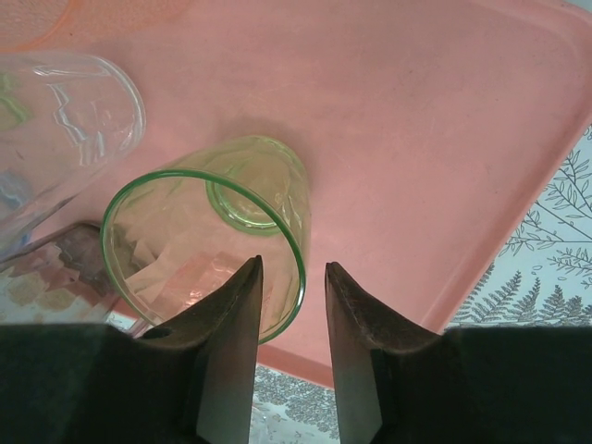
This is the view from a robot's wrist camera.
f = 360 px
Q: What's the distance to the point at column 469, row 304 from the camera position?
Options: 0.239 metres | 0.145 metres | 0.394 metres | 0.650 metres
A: 0.239 metres
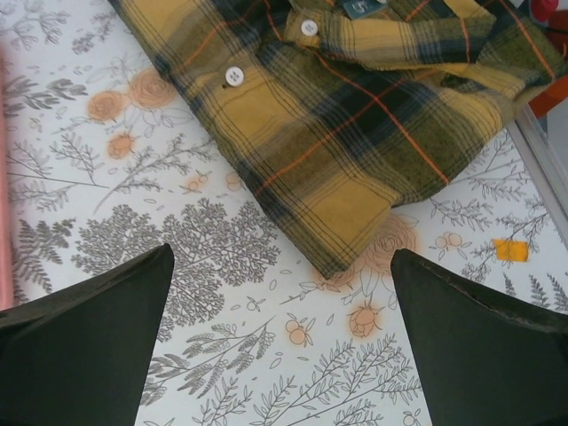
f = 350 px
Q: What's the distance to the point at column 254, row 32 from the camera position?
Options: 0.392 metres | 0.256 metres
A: 0.256 metres
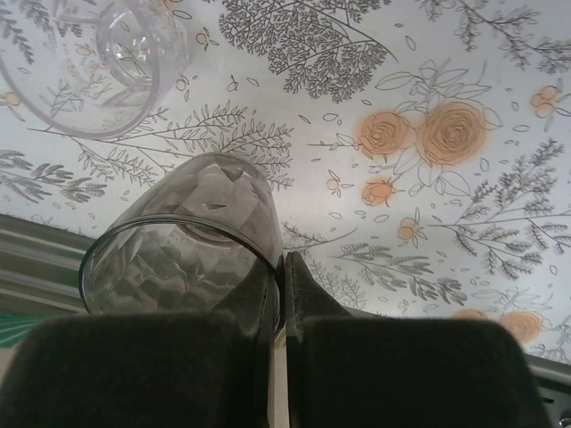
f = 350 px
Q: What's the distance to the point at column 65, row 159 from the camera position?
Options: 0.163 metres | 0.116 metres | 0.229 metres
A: 0.229 metres
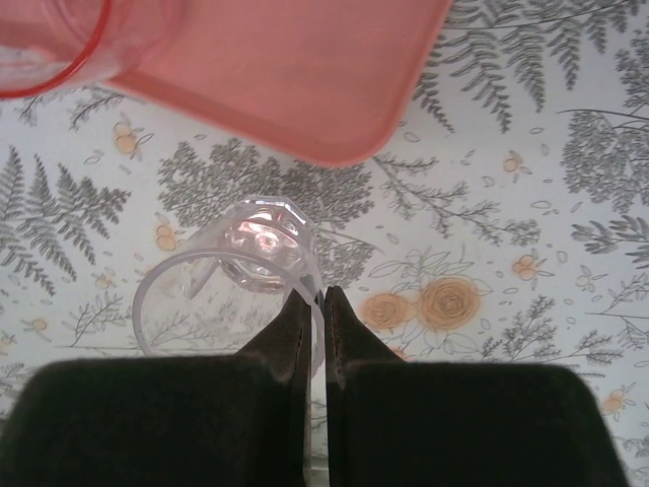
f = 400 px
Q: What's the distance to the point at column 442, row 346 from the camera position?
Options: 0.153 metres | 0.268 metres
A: 0.268 metres
